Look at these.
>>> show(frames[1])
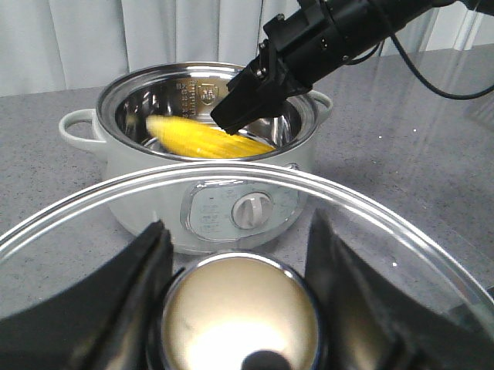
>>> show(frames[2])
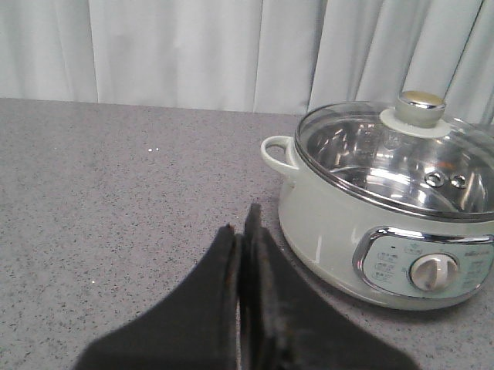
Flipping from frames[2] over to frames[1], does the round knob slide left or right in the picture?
Left.

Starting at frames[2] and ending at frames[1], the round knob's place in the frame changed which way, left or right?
Left.

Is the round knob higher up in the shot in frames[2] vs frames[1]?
No.

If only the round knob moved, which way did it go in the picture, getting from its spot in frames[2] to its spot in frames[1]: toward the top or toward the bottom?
Toward the top.

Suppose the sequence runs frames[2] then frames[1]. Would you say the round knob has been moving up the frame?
Yes.

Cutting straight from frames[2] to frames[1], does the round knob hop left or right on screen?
Left.

